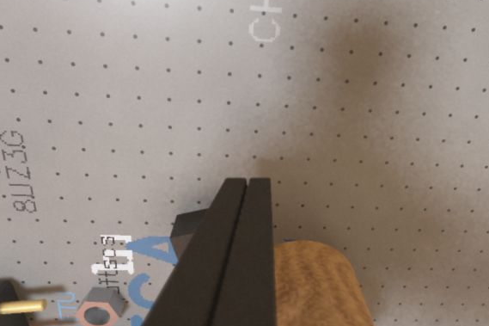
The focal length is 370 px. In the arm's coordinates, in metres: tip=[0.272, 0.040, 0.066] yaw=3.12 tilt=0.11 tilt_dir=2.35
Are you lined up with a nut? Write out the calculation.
Nut: pixel (96, 314)
Spot straight below the gripper: (249, 159)
Error right in the image ≈ -0.071 m
Error up in the image ≈ -0.073 m
Image right, in the arm's axes = (cos(yaw), sin(yaw)) = (cos(3.12), sin(3.12)) = (-1.000, 0.022)
Image up, in the arm's axes = (-sin(yaw), cos(yaw)) = (-0.022, -1.000)
Move = error right × image right + error up × image up = -0.071 × (-1.000, 0.022) + (-0.073) × (-0.022, -1.000) = (0.073, 0.071) m
Goal = tip + move = (0.272, 0.040) + (0.073, 0.071) = (0.345, 0.111) m
Length of the move = √(0.073² + 0.071²) = 0.102 m
Lined up (within 0.02 m)? 0.102 ≥ 0.02, so no
